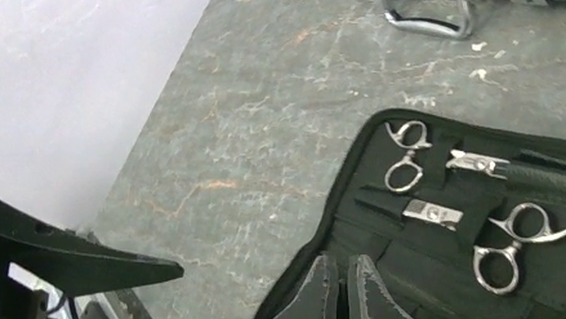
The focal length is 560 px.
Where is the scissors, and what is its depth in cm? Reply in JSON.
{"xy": [427, 212], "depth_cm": 36.6}
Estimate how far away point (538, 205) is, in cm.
31.8
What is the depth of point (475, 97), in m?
0.39
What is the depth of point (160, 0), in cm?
81.5
